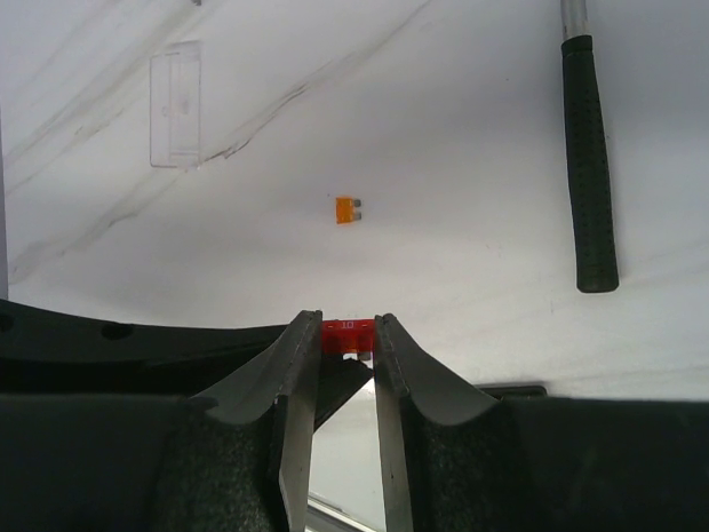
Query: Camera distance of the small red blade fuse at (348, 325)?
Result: 15.1 cm
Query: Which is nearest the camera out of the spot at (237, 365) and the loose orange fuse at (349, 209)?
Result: the spot at (237, 365)
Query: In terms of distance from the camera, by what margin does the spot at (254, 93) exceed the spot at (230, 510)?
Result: 30.8 cm
